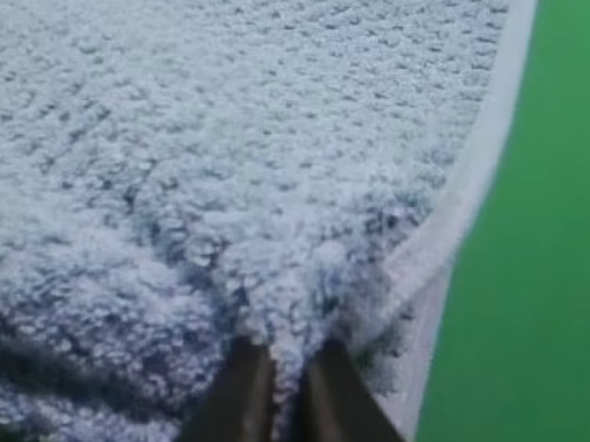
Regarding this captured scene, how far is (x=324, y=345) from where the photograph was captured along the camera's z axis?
113 mm

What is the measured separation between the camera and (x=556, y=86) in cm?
27.2

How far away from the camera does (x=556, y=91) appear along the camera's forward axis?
0.891ft

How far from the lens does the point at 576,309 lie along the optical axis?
0.26 meters

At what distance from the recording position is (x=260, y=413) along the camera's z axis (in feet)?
0.31

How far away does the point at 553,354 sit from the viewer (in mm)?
261

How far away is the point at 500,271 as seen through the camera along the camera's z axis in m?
0.27

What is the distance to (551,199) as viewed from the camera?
269 mm

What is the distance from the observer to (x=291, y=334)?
0.11 m
